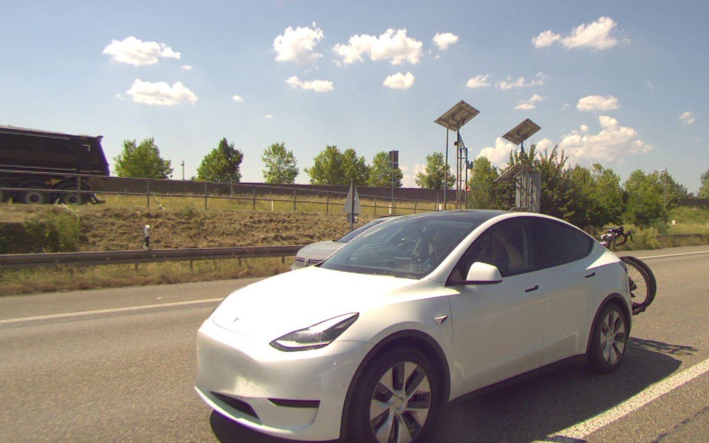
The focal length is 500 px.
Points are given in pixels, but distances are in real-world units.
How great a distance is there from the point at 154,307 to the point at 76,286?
11.6 feet

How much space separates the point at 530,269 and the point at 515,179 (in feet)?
86.0

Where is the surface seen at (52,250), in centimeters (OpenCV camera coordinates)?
(-790, 72, 1386)

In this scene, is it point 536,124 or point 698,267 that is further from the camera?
point 536,124

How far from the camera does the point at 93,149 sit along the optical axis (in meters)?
22.1

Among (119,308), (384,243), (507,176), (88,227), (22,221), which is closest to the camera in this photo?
(384,243)

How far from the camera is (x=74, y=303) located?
933 centimetres

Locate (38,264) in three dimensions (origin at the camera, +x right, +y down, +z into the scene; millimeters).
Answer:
(-6694, 875, 11259)

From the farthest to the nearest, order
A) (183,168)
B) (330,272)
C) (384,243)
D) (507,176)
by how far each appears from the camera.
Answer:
(183,168) → (507,176) → (384,243) → (330,272)

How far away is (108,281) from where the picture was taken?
11.7 m

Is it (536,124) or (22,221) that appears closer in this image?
(22,221)

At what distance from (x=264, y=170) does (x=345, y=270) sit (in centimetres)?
7474

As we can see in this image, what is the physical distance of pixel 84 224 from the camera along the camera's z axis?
593 inches

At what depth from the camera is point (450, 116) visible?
867 inches

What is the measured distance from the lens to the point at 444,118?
21.8 m

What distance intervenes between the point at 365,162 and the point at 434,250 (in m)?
70.6

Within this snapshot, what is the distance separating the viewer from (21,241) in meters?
13.4

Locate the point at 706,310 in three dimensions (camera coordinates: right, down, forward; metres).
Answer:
(5.83, 1.42, 7.93)

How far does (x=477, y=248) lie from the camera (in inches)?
153

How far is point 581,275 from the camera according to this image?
4.64 meters

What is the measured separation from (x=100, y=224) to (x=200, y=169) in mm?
59965

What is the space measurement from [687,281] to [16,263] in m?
15.2
